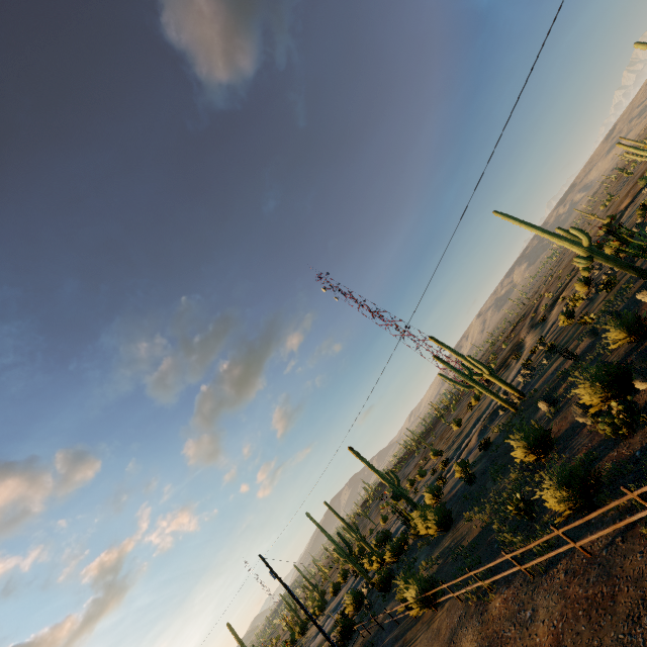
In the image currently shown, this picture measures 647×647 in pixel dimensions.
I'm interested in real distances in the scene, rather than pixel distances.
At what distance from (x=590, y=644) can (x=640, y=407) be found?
8.42 meters

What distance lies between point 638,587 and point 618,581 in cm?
63

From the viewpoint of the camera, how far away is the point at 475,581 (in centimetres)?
1368

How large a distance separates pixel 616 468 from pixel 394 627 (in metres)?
16.3

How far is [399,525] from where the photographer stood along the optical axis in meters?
44.4

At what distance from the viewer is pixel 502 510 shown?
52.9ft

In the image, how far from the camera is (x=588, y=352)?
21.9 m

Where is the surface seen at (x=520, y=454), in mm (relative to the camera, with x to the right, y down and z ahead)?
(10067, 6703, 16562)

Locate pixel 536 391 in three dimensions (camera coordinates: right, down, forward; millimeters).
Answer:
(17792, 5705, 27047)

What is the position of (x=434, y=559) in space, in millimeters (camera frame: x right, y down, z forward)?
(6887, 14685, 20125)

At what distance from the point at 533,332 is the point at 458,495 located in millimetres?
55435

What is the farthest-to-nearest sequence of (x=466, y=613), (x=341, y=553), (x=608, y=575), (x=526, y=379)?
(x=526, y=379), (x=341, y=553), (x=466, y=613), (x=608, y=575)

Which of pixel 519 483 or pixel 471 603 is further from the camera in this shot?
pixel 519 483

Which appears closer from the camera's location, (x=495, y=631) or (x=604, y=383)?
(x=495, y=631)

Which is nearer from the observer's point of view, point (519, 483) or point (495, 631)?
point (495, 631)

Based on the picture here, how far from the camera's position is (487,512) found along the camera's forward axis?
17.7 meters

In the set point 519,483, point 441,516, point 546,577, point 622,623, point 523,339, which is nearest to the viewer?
point 622,623

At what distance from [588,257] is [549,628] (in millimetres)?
21629

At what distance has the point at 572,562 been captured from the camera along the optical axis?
903cm

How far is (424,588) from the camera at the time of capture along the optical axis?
15945 mm

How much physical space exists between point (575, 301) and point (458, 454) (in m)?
23.0

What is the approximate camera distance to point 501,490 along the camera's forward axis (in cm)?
1855

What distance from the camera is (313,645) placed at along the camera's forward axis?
1551 inches
